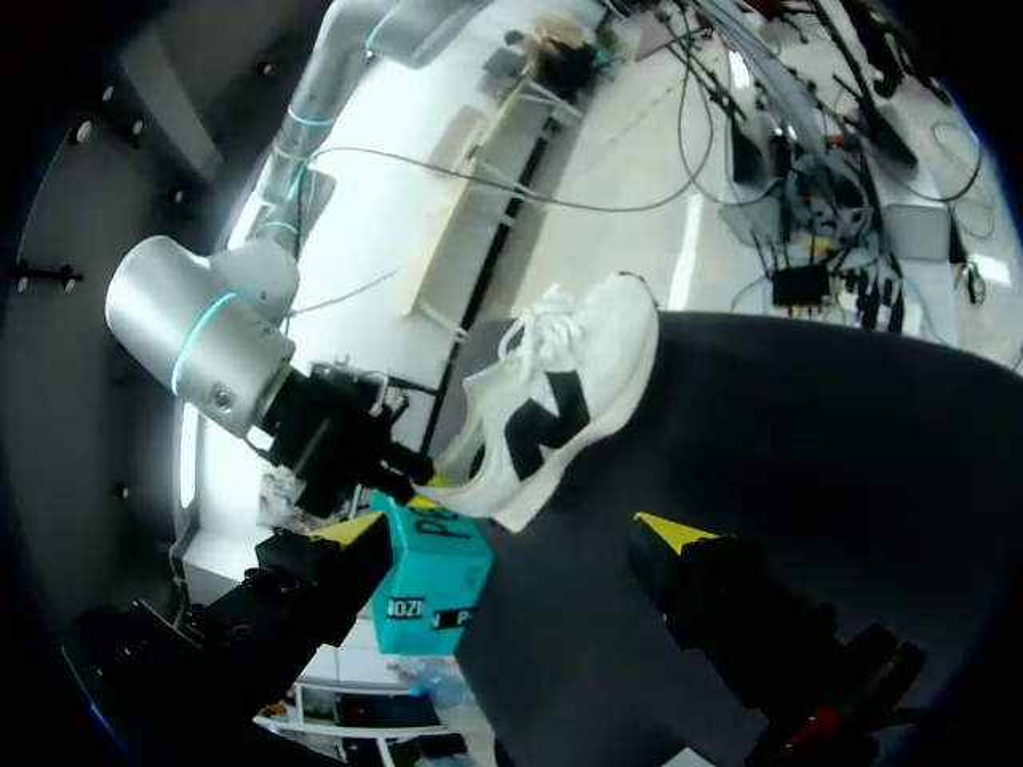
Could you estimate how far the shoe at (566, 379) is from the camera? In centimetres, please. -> 28.0 cm.
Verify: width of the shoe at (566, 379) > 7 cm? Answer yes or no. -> Yes.
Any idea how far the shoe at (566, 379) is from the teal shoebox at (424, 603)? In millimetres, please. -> 465 mm.
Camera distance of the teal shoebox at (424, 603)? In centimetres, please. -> 48.1 cm.
